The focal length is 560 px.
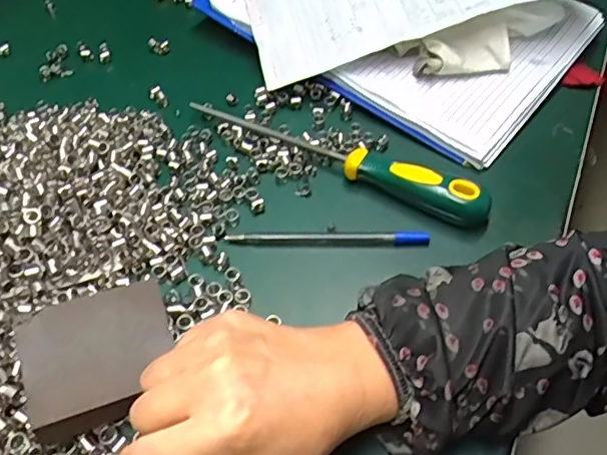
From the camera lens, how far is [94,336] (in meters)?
0.312

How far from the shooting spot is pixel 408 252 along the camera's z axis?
1.285 ft

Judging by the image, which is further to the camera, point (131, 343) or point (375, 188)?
point (375, 188)

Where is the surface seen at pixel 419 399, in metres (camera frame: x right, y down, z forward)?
(0.056, 0.083, 0.271)

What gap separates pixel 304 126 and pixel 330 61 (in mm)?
60

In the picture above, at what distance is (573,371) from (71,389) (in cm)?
25.7

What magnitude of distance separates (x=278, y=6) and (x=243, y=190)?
0.625ft

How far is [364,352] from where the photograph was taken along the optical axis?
0.273m

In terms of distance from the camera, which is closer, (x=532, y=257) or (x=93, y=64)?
(x=532, y=257)

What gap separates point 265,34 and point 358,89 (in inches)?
3.86

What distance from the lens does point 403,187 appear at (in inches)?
15.88

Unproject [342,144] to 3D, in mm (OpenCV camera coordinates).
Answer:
(31, -66, 448)

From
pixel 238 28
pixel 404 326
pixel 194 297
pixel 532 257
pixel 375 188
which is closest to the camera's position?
pixel 404 326

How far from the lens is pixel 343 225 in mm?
402

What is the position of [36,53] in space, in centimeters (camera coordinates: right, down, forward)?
(-26.3, -17.1, 55.1)

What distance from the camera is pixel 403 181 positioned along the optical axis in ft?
1.314

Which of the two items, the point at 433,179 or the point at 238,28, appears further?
the point at 238,28

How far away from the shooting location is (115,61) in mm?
544

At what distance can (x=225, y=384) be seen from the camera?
23.5 centimetres

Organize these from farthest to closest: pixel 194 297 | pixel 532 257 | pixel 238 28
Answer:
pixel 238 28 > pixel 194 297 > pixel 532 257

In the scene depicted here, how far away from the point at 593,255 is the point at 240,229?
0.746 feet

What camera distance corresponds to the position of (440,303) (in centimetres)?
29.0

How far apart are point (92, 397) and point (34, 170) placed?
0.603ft
